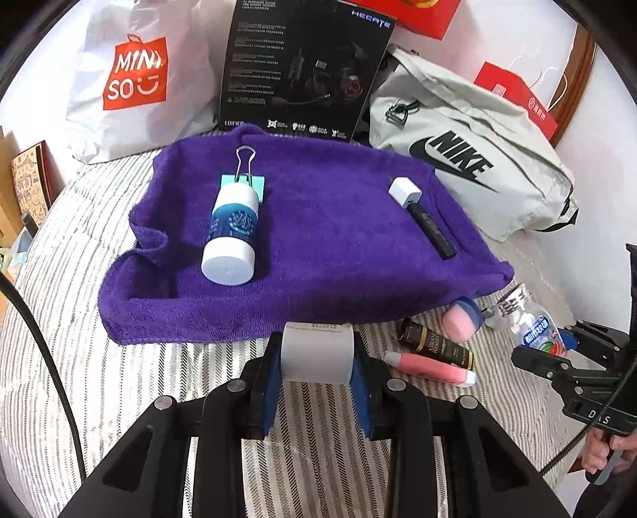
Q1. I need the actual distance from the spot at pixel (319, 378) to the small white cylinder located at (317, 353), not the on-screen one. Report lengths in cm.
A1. 1.2 cm

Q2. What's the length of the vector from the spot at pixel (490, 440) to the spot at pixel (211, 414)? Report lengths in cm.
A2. 8.5 cm

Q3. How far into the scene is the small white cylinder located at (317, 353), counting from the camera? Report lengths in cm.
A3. 9.9 cm

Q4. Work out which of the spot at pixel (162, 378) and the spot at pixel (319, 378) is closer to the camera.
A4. The spot at pixel (319, 378)

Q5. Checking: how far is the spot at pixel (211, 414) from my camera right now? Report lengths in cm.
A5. 6.1 cm

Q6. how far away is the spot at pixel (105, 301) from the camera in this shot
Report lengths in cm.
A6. 10.5 cm

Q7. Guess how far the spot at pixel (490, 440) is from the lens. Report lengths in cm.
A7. 4.6 cm

